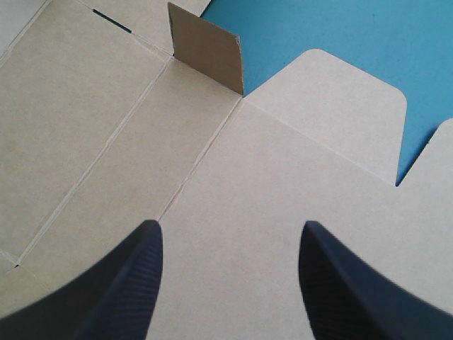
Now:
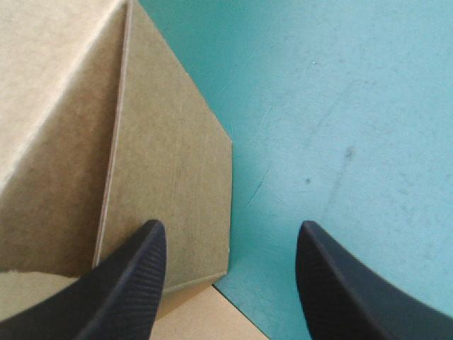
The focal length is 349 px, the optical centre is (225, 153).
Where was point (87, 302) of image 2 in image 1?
on the gripper
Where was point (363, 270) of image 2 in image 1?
on the gripper
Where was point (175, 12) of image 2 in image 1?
[237, 16]
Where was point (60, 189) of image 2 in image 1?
moved
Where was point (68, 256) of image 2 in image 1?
moved
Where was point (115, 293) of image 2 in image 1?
on the gripper
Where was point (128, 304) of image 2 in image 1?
on the gripper
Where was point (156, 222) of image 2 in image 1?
on the gripper
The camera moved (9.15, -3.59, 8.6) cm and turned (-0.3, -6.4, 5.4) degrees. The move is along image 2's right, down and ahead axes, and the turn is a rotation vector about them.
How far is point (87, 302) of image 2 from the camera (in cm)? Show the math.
In image 1: it moves with the camera, so can't triangulate
Depth by eye ≈ 7.2 cm
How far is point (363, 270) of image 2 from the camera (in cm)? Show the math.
In image 1: it moves with the camera, so can't triangulate
Depth by eye ≈ 8.8 cm
